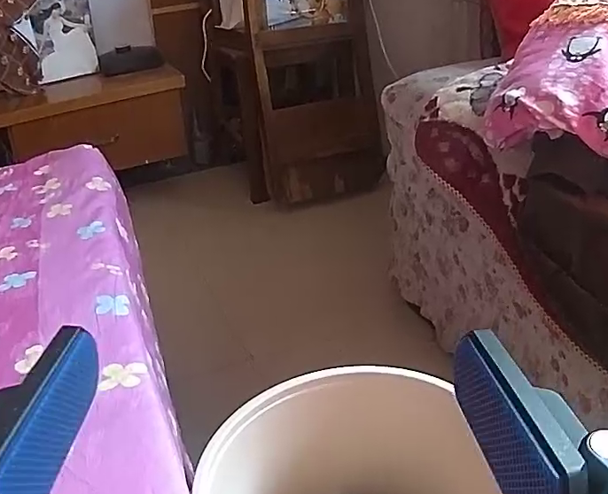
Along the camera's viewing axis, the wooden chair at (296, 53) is 1.508 m out.
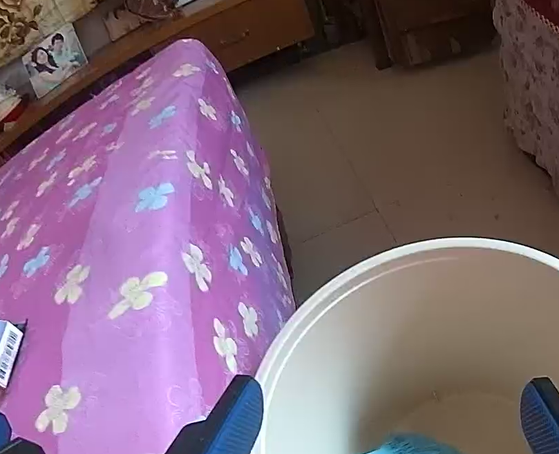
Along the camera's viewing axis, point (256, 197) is 0.606 m out.
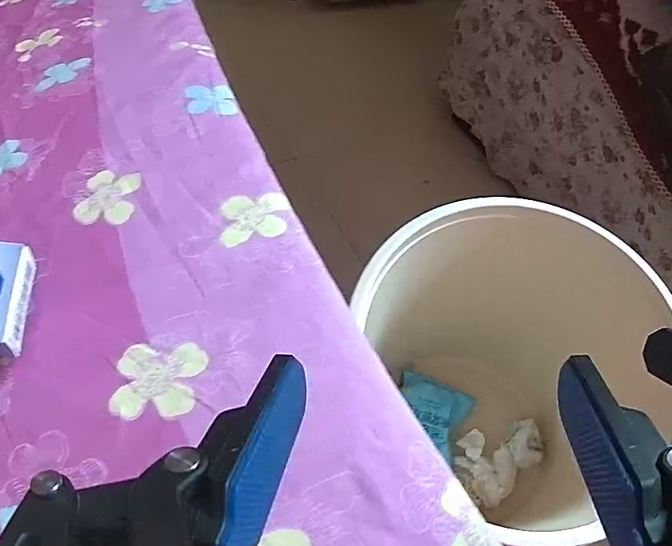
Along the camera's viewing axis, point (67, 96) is 0.283 m out.
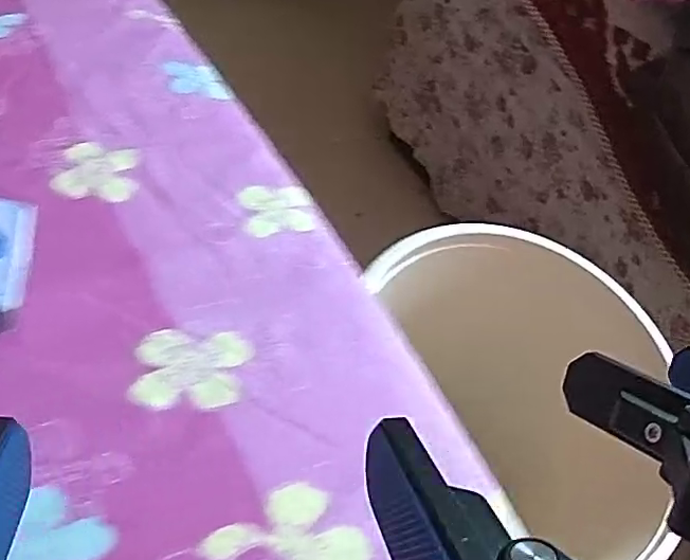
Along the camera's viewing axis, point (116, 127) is 0.291 m out.
